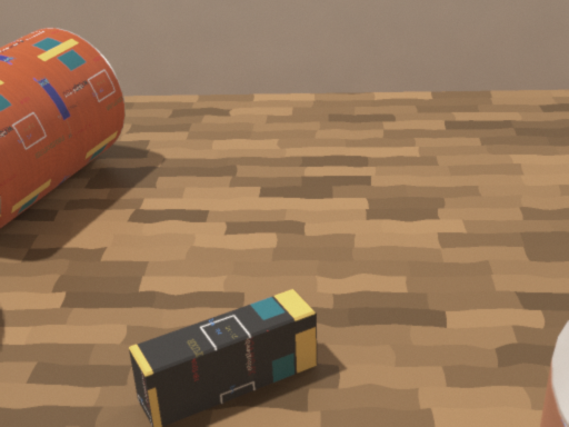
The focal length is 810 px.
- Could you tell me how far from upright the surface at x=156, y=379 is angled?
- Approx. 0°.
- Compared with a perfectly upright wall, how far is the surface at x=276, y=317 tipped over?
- Approx. 89°.
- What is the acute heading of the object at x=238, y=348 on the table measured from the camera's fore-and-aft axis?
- Approx. 63°.
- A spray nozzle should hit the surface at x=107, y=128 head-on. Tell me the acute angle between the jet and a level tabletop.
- Approx. 14°.
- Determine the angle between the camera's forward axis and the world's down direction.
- Approx. 59°.
